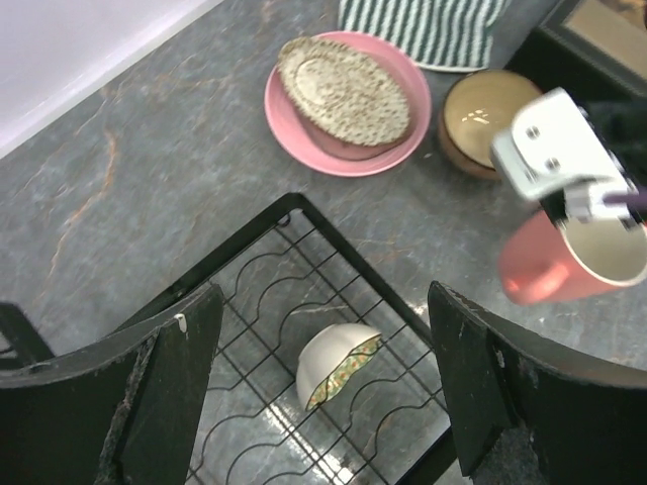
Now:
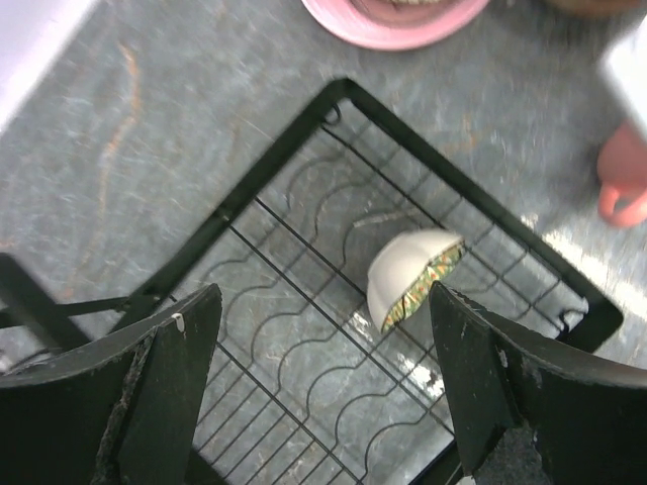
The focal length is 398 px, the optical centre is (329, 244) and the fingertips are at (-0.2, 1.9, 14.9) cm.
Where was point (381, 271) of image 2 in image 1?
[311, 355]
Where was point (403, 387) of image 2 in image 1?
[319, 467]
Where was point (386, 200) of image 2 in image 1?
[320, 295]
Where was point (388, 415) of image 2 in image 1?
out of view
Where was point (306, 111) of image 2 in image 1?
[263, 213]
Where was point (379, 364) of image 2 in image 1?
[299, 443]
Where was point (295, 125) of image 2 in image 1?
[252, 223]
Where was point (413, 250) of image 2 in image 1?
[340, 339]
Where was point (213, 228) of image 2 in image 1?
[165, 302]
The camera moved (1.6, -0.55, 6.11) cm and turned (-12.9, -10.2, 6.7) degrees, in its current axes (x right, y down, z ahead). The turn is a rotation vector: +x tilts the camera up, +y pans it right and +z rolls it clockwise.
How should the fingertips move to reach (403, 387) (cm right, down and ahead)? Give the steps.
In image 1: (319, 467)
Lens distortion: small, but there's too little parallax to triangulate reliably
Estimated depth ≈ 35.8 cm
Right of the camera ≈ 6.8 cm
Down from the camera ≈ 13.0 cm
Offset = (right, down, depth) - fingertips = (6.8, 13.0, 35.8) - (-0.2, 1.9, 14.9) = (7.0, 11.1, 20.9) cm
Between the fingers? no
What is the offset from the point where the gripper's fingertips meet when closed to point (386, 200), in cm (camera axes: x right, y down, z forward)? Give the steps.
In image 1: (320, 295)
Lens distortion: small
With the camera's turn undone = (320, 295) rotated by (12.9, 10.2, -6.7) degrees = (392, 202)
Shift in x = 392 - 386 = 6 px, too small to triangulate
Estimated depth ≈ 37.5 cm
Right of the camera = (x - centre x) · depth / focal length = (386 - 329) · 37.5 / 398 = 5.4 cm
Down from the camera = (y - centre y) · depth / focal length = (200 - 244) · 37.5 / 398 = -4.1 cm
Offset = (right, down, depth) - fingertips = (5.4, -4.1, 37.5) - (-0.2, 1.9, 14.9) = (5.6, -6.0, 22.6) cm
Between the fingers? no
